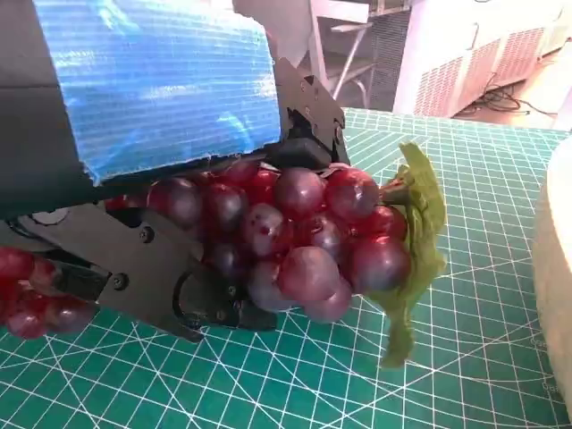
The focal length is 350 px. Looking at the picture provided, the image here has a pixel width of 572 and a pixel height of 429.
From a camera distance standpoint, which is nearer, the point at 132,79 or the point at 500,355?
the point at 132,79

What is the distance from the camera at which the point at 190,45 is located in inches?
2.60

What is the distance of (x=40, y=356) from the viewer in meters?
0.150

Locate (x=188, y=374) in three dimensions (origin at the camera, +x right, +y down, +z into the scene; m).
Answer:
(-0.040, 0.066, 0.144)

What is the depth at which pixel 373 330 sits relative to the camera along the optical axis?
6.21 inches

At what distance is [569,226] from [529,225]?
0.102 metres

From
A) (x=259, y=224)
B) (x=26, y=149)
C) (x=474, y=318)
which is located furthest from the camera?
(x=474, y=318)

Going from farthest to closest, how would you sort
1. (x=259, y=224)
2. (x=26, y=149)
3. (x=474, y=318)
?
(x=474, y=318), (x=259, y=224), (x=26, y=149)

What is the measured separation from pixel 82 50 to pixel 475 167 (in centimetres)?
25.3

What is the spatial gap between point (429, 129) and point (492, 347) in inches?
7.84

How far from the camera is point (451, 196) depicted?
0.714 feet

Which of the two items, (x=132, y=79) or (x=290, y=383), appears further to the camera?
(x=290, y=383)

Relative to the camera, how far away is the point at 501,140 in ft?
0.916

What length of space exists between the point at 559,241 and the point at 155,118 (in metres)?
0.116

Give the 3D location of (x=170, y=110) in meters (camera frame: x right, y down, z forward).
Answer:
(-0.021, -0.020, 0.064)

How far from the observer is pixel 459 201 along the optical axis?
21.4 centimetres

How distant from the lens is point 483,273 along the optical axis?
0.562ft

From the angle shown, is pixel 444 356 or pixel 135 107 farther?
pixel 444 356

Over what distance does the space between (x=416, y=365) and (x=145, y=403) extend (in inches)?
4.33

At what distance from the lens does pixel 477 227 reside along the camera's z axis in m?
0.196

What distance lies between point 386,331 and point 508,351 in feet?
0.164

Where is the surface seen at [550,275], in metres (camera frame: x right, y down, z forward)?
(0.085, 0.019, 0.110)

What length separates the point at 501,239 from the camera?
0.617 ft
